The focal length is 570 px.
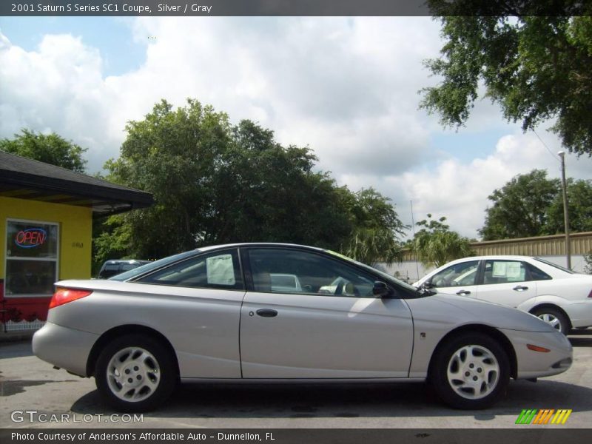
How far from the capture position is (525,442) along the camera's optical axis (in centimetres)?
432

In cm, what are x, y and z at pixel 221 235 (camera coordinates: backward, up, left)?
(-3834, -92, 501)

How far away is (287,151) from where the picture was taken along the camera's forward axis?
37.6m

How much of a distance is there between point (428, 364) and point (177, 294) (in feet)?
7.75

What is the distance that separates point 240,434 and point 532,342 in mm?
2788

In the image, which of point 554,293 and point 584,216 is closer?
point 554,293

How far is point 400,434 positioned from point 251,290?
178 centimetres

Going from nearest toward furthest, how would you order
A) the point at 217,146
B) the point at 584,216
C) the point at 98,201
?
1. the point at 98,201
2. the point at 217,146
3. the point at 584,216

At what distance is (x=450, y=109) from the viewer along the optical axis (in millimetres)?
19656

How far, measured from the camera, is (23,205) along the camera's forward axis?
1282 cm

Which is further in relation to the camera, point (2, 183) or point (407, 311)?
point (2, 183)

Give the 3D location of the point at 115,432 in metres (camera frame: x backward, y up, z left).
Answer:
(-4.50, -1.66, 1.43)

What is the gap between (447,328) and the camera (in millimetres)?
5152

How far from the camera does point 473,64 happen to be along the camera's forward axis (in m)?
19.2

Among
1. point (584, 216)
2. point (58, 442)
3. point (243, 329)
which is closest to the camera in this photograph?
point (58, 442)

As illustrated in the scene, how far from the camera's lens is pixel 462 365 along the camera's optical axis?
16.9 feet

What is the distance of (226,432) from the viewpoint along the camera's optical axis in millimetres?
4523

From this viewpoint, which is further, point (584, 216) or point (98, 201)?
point (584, 216)

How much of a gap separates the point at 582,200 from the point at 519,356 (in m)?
58.9

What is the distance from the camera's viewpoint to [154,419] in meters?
4.86

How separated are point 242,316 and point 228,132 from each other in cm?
3510

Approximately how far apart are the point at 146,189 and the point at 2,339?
2484cm

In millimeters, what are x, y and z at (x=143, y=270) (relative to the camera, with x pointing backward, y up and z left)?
(-5492, -468, 1468)
